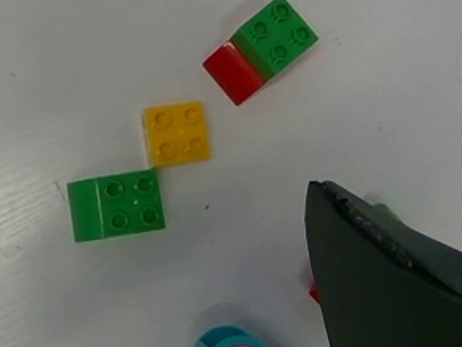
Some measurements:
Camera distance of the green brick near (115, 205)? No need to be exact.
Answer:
Somewhere near 32 centimeters.
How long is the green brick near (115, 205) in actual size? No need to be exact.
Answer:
It's 5 centimeters long.
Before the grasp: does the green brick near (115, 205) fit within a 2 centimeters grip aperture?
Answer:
no
